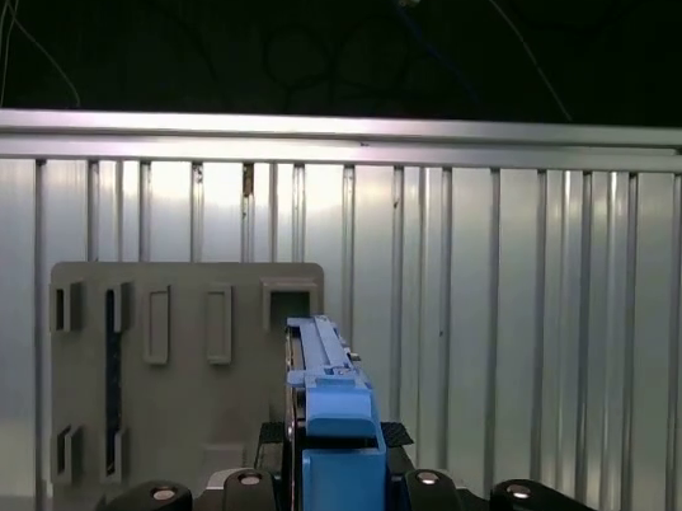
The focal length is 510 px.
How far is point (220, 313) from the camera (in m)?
0.379
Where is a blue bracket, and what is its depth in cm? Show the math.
Pixel: (343, 474)
Endpoints: (305, 437), (380, 430)
Apparent size = √((380 - 305)² + (437 - 430)²) = 75 px
Real size ≈ 2.0 cm
Distance = focal length · real size / apparent size = 510 · 2.0 / 75 = 13.6 cm
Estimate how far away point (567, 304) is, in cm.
41.6
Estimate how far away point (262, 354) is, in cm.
38.9
